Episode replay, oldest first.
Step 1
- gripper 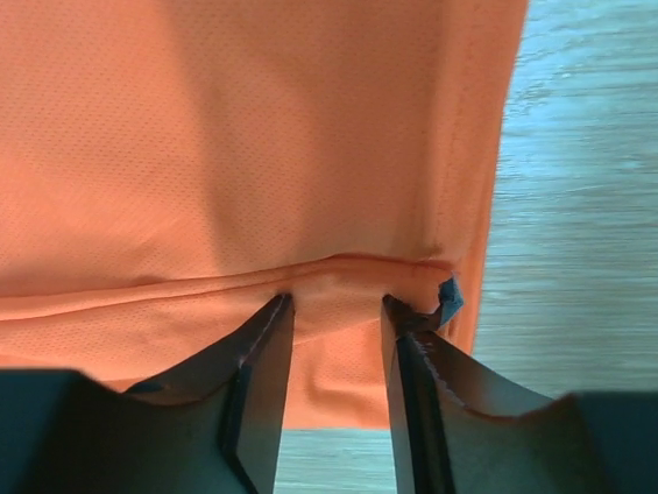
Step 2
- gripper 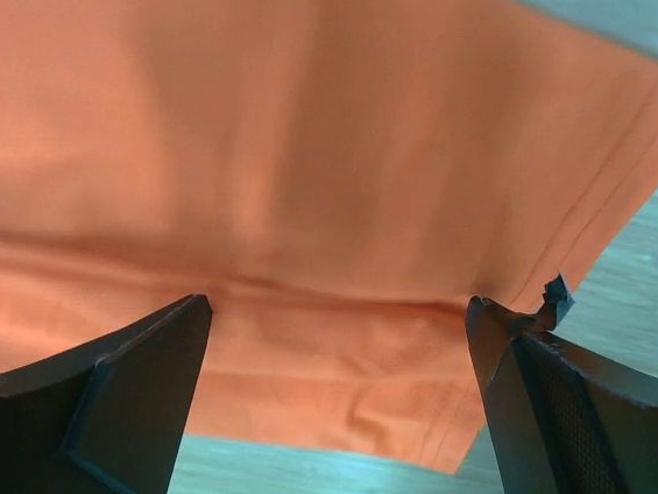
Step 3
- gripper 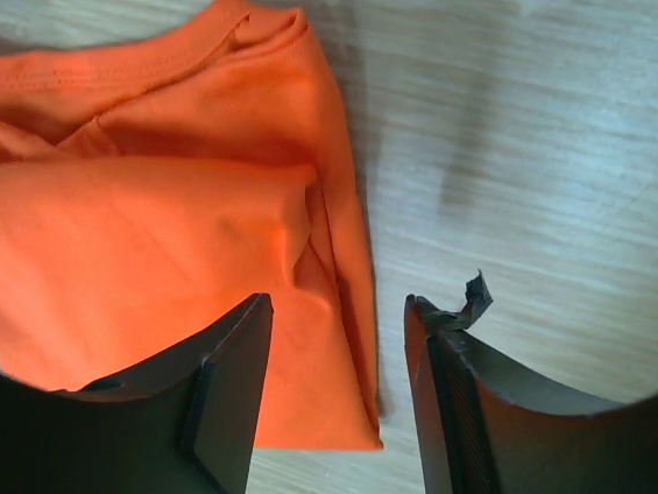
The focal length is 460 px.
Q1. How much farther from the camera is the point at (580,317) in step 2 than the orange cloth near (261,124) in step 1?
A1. 5.6 cm

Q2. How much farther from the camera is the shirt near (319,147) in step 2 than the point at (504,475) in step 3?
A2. 8.7 cm

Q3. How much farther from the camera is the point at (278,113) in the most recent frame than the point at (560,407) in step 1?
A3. 12.0 cm

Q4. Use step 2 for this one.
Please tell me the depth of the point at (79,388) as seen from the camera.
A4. about 8.0 cm

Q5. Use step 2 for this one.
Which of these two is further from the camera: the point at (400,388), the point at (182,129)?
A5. the point at (400,388)

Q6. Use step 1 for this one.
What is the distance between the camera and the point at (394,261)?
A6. about 14.3 cm

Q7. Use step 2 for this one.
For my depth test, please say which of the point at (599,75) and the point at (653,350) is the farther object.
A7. the point at (653,350)

